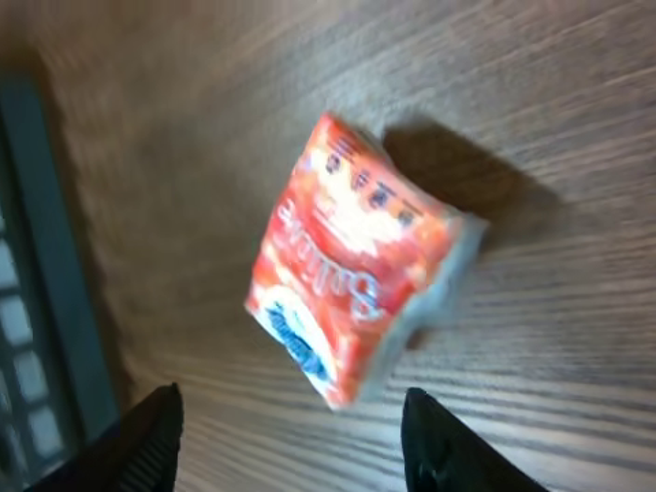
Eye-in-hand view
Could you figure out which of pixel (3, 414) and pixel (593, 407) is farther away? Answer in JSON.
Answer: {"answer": "pixel (3, 414)"}
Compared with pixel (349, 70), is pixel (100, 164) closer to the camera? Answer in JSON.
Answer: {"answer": false}
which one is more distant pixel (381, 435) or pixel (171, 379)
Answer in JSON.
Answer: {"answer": "pixel (171, 379)"}
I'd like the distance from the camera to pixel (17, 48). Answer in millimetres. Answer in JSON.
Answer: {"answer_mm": 315}
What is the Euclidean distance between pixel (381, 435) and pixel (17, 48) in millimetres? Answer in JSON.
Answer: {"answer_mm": 370}
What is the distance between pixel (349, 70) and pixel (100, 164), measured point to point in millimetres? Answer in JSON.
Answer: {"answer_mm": 189}
